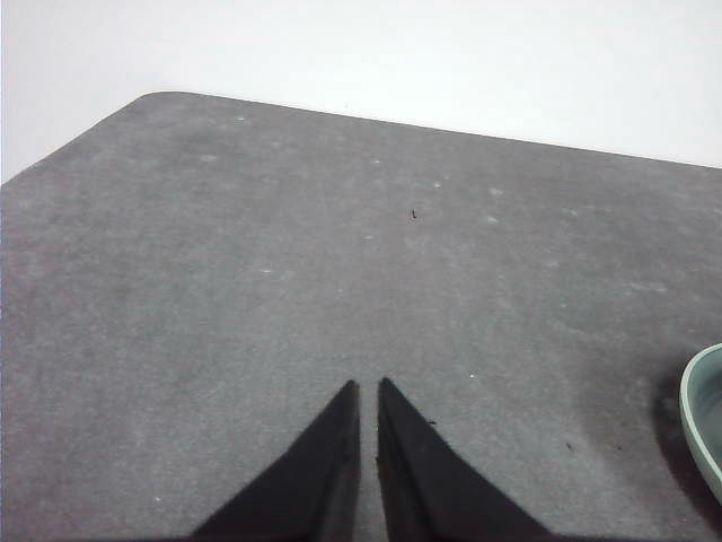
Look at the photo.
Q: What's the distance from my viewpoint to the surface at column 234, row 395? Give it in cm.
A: approx. 27.0 centimeters
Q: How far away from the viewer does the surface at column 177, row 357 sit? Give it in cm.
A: approx. 28.7 centimeters
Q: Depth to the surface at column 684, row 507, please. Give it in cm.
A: approx. 24.8 centimeters
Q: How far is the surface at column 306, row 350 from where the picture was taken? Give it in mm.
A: approx. 305 millimeters
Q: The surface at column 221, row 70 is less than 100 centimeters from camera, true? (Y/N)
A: Y
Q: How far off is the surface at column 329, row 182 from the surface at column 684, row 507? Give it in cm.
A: approx. 39.0 centimeters
